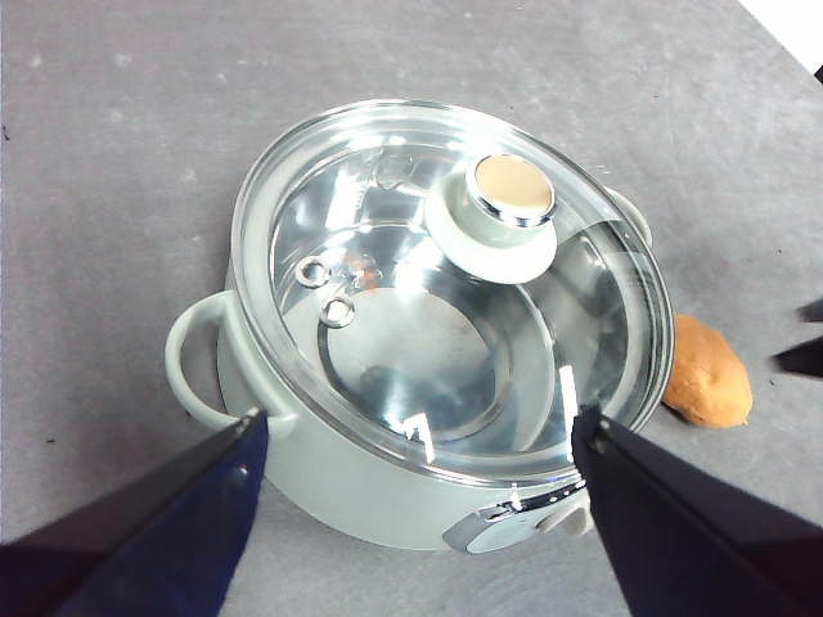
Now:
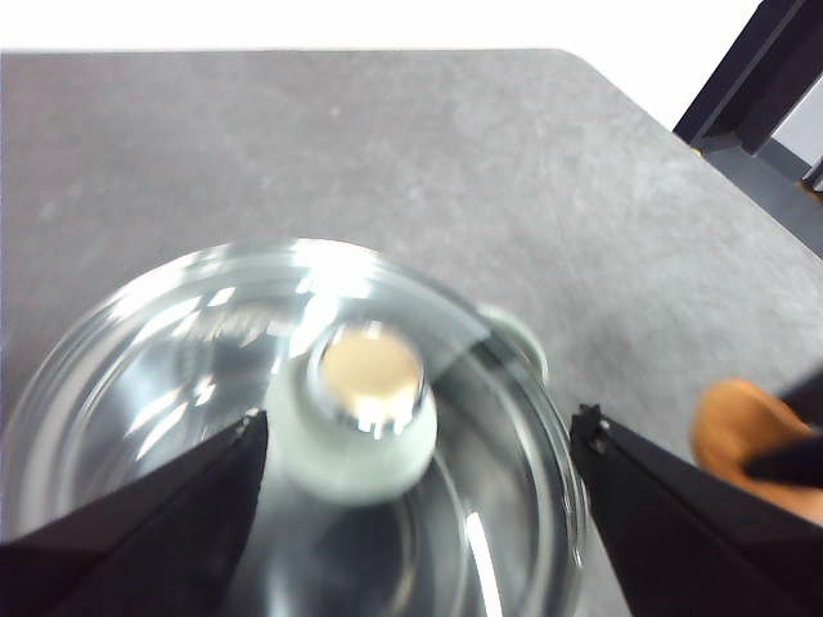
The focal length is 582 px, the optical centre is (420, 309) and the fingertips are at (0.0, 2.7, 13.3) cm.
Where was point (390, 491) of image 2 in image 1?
[512, 277]
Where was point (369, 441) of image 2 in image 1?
[502, 241]
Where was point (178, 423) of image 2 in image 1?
[349, 240]
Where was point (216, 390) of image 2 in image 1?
[372, 228]
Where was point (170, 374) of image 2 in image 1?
[352, 192]
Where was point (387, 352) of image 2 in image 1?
[528, 176]
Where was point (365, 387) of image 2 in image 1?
[506, 198]
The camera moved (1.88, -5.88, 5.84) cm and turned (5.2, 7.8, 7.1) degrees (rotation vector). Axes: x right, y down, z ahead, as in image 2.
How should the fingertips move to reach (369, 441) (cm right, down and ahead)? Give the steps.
Same point in image 1: (502, 241)
Lens distortion: small
Without the rotation = (502, 241) rotated by (-5.2, -7.8, -7.1) degrees = (416, 290)
Shift in y = 290 − 441 = -151 px
Pixels from centre = 290 − 309 = -19 px
Depth = (focal length × move down − pixels from centre × move ahead) ÷ shift = (582 × (-5.88) − (-19) × 5.84) ÷ (-151) = (-3422.16 − (-110.96)) ÷ (-151) = -3311.2 ÷ (-151) = 21.9 cm
Right of the camera = (x − centre x) × depth ÷ focal length = (369 − 420) × 21.9 ÷ 582 = -1.9 cm
Down from the camera = (y − centre y) × depth ÷ focal length = (441 − 309) × 21.9 ÷ 582 = 5.0 cm
Offset = (right, down, depth) − fingertips = (-1.9, 5.0, 21.9) − (0.0, 2.7, 13.3) = (-1.9, 2.3, 8.6) cm
Between the fingers? no
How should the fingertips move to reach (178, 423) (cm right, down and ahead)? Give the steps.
Same point in image 1: (349, 240)
Lens distortion: small
Without the rotation = (349, 240) rotated by (-5.2, -7.8, -7.1) degrees = (263, 306)
Shift in y = 306 − 423 = -117 px
Pixels from centre = 306 − 309 = -3 px
Depth = (focal length × move down − pixels from centre × move ahead) ÷ shift = (582 × (-5.88) − (-3) × 5.84) ÷ (-117) = (-3422.16 − (-17.52)) ÷ (-117) = -3404.64 ÷ (-117) = 29.1 cm
Right of the camera = (x − centre x) × depth ÷ focal length = (178 − 420) × 29.1 ÷ 582 = -12.1 cm
Down from the camera = (y − centre y) × depth ÷ focal length = (423 − 309) × 29.1 ÷ 582 = 5.7 cm
Offset = (right, down, depth) − fingertips = (-12.1, 5.7, 29.1) − (0.0, 2.7, 13.3) = (-12.1, 3.0, 15.8) cm
Between the fingers? no
